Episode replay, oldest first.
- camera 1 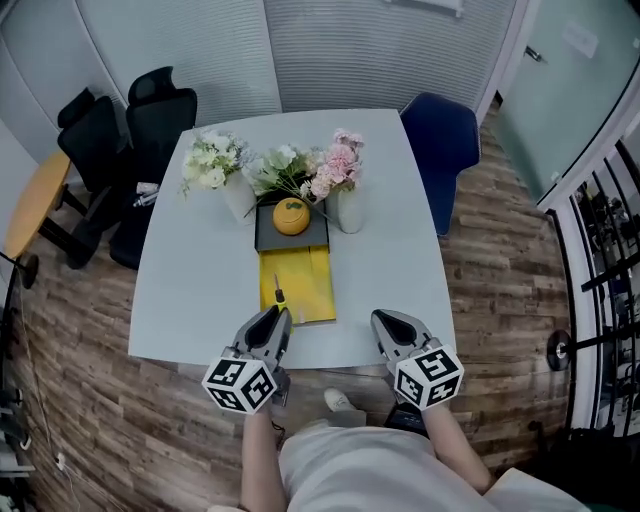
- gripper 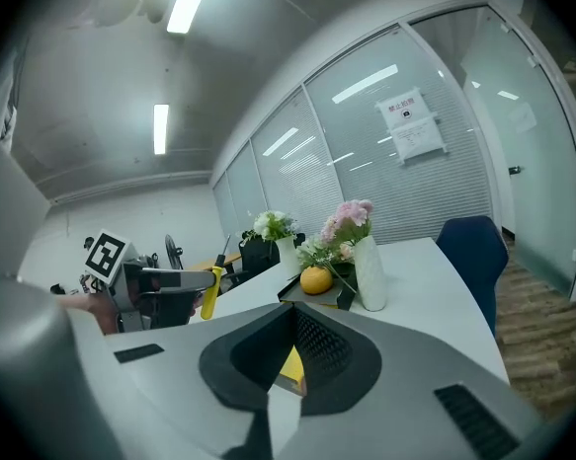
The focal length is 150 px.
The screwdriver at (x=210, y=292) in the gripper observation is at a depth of 8.0 inches.
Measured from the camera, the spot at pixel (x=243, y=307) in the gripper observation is 22.4 inches away.
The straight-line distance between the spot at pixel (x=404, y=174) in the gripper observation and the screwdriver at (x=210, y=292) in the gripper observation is 48.8 inches.
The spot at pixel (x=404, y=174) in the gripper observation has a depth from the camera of 33.3 inches.
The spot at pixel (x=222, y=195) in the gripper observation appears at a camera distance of 129.1 inches.
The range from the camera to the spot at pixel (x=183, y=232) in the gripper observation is 129.0 inches.
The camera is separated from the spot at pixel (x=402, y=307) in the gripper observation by 11.9 inches.
